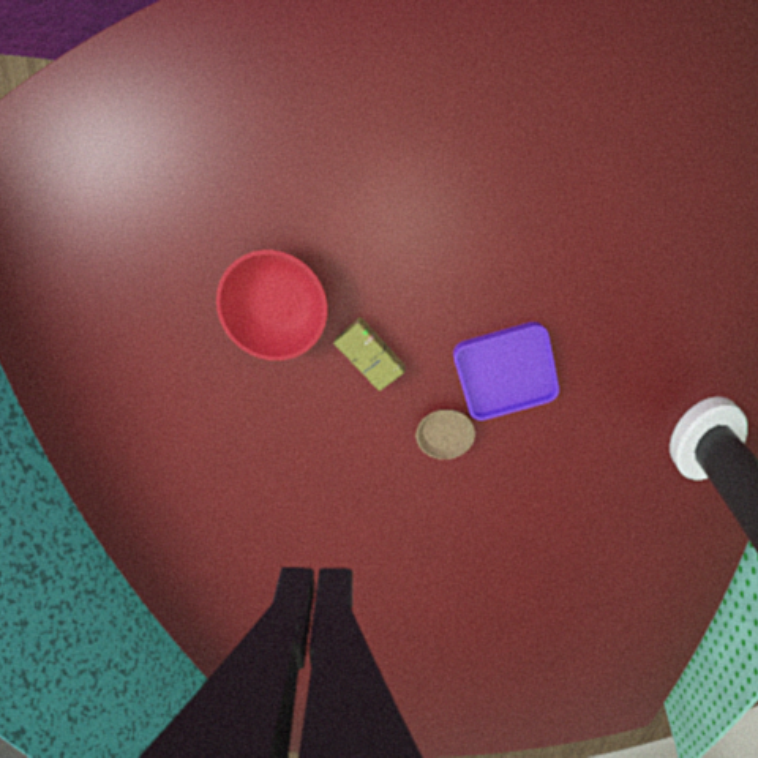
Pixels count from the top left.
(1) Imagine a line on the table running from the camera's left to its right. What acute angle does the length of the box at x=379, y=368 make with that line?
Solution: 49°
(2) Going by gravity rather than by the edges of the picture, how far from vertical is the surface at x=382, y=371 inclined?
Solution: 90°
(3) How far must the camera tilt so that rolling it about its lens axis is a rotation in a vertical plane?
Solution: 63°
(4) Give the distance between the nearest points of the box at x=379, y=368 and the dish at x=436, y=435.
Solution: 47 millimetres
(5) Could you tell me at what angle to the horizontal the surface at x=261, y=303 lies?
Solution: 1°
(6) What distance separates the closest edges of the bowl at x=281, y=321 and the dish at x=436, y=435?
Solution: 118 millimetres
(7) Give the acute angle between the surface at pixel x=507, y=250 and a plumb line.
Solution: 90°
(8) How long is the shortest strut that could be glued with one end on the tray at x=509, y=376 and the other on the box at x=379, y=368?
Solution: 43 millimetres
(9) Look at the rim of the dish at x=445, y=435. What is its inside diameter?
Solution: 50 millimetres
